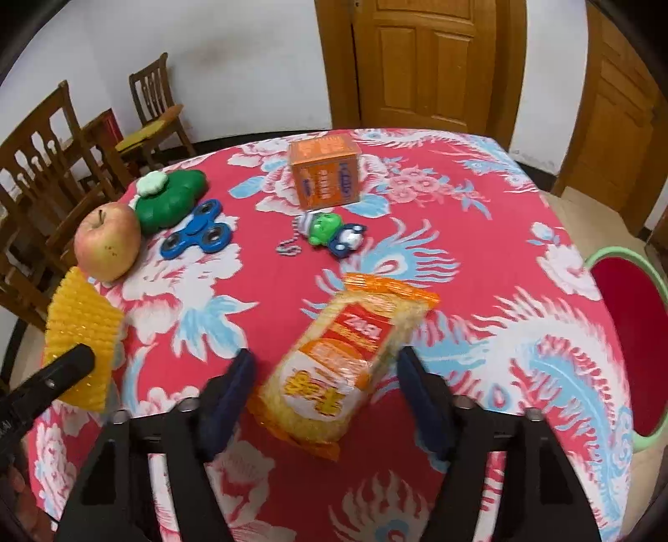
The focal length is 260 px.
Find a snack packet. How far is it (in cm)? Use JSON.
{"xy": [307, 403], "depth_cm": 9.7}
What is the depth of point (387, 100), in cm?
122.8
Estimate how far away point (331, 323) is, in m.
0.114
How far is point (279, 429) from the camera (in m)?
0.098
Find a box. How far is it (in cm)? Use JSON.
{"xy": [323, 164], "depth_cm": 16.5}
